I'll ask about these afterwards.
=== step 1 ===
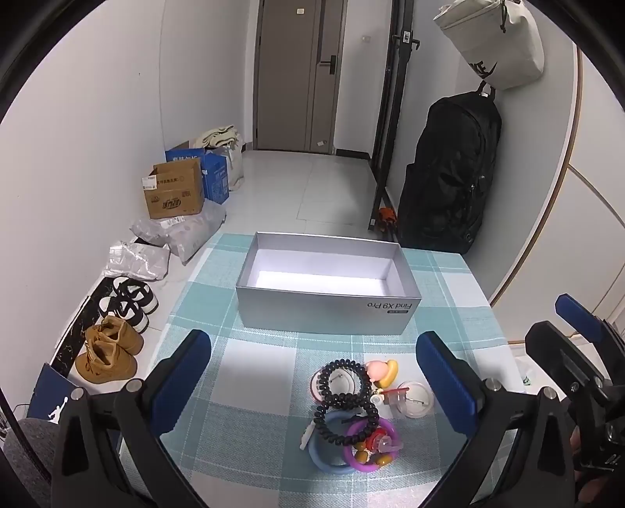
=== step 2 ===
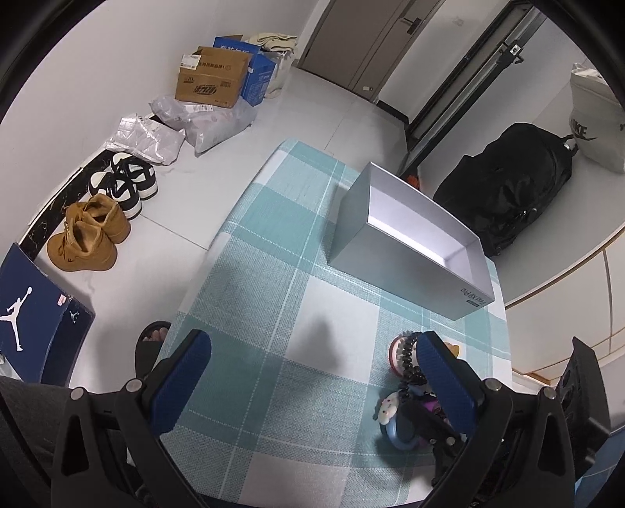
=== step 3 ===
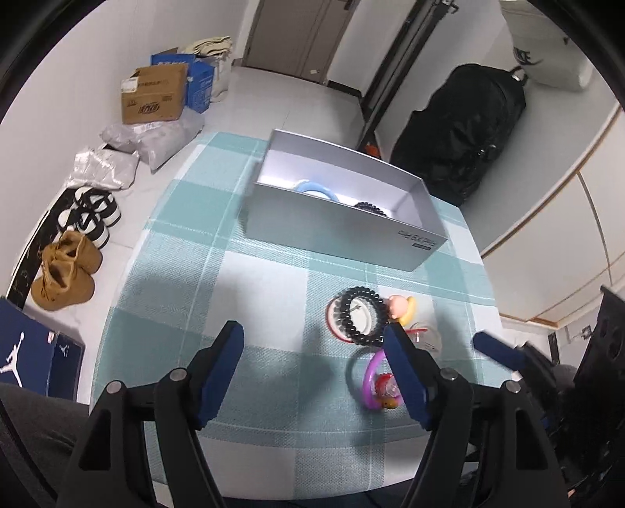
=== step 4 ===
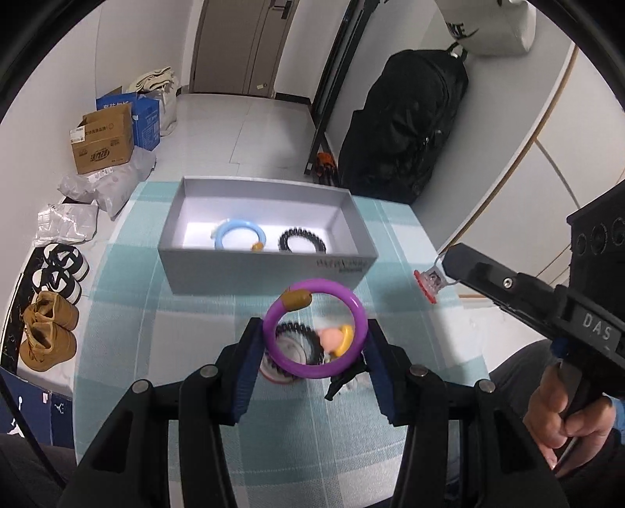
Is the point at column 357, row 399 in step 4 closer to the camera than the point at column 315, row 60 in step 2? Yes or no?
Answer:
Yes
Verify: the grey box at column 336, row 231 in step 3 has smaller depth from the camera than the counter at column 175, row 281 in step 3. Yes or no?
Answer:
No
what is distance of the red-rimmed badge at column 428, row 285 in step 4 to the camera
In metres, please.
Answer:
0.124 metres
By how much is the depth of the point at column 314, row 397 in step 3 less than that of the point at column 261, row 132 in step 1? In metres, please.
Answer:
2.037 metres
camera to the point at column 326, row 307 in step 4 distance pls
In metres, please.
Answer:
0.233 metres
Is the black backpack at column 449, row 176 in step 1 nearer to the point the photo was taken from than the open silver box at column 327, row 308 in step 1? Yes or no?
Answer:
No
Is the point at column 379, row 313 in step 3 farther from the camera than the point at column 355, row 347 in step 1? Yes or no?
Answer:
No
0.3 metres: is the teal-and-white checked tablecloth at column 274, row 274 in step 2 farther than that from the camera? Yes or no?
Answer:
No
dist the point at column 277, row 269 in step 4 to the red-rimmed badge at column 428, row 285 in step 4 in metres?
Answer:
0.115 metres
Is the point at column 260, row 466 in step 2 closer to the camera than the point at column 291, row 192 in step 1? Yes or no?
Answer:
Yes
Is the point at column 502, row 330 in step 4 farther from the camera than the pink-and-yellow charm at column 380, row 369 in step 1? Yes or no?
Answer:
Yes
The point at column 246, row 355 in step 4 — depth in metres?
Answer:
0.085 metres
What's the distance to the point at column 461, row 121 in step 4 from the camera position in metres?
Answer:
0.379 metres
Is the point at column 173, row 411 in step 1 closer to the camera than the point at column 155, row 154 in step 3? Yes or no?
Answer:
Yes
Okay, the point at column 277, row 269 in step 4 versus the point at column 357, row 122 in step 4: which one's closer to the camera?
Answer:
The point at column 277, row 269 in step 4
